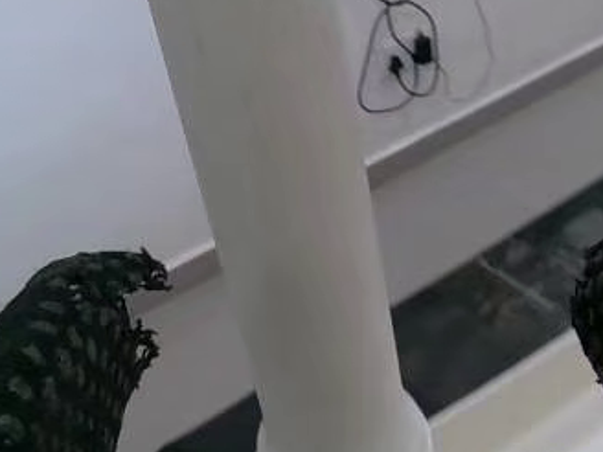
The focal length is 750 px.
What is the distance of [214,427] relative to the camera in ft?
0.982

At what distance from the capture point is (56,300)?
0.081m

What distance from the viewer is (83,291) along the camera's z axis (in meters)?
0.085

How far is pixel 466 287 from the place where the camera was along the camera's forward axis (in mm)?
349

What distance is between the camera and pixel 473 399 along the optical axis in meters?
0.271

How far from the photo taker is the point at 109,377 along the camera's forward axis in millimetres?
84

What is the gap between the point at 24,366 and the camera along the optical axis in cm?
7.0
